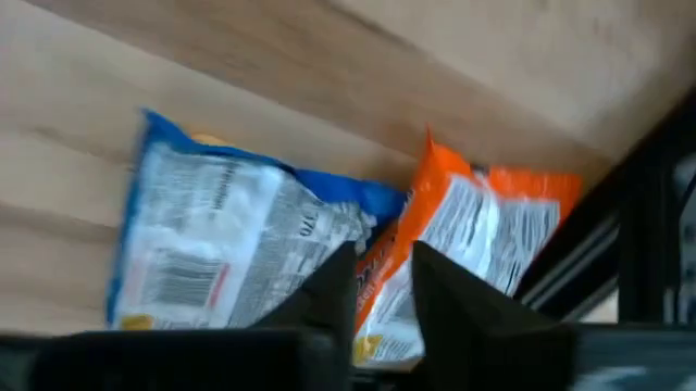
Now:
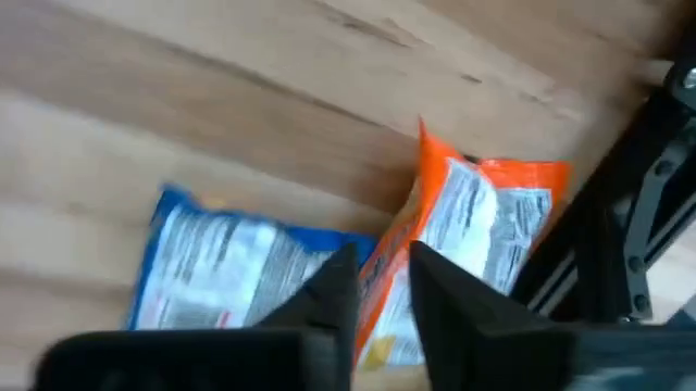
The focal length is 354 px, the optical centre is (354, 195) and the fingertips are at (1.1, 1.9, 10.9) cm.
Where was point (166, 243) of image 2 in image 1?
[153, 184]
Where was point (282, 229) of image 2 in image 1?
[290, 174]
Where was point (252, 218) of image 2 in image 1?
[254, 159]
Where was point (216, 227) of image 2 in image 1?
[212, 168]
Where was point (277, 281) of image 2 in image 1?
[284, 233]
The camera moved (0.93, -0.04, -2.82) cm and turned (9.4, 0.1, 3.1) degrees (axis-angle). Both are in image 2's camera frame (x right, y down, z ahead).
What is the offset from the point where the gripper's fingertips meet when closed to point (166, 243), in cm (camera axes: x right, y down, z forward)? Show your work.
In image 1: (153, 184)
Lens distortion: small
With the camera's turn undone = (153, 184) rotated by (-9.4, -0.1, -3.1) degrees = (151, 253)
Parallax in x = 151 - 166 = -15 px
Pixels from centre = 151 - 354 = -203 px
Depth = (focal length * move right - pixels from centre * move ahead) / parallax = (354 * 0.93 - (-203) * (-2.82)) / (-15) = (329.22 - 572.46) / (-15) = -243.24 / (-15) = 16.2 cm
Right of the camera = (x - centre x) * depth / focal length = (166 - 354) * 16.2 / 354 = -8.6 cm
Down from the camera = (y - centre y) * depth / focal length = (243 - 195) * 16.2 / 354 = 2.2 cm
Offset = (right, down, depth) - fingertips = (-8.6, 2.2, 16.2) - (1.1, 1.9, 10.9) = (-9.7, 0.3, 5.3) cm
Would the fingertips close on that exact spot? no
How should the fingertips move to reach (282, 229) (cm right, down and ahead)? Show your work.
In image 1: (290, 174)
Lens distortion: small
With the camera's turn undone = (290, 174) rotated by (-9.4, -0.1, -3.1) degrees = (290, 236)
Parallax in x = 290 - 282 = 8 px, too small to triangulate
Depth by eye: about 16.9 cm
Right of the camera = (x - centre x) * depth / focal length = (282 - 354) * 16.9 / 354 = -3.4 cm
Down from the camera = (y - centre y) * depth / focal length = (229 - 195) * 16.9 / 354 = 1.6 cm
Offset = (right, down, depth) - fingertips = (-3.4, 1.6, 16.9) - (1.1, 1.9, 10.9) = (-4.5, -0.3, 6.0) cm
Would the fingertips close on that exact spot? no
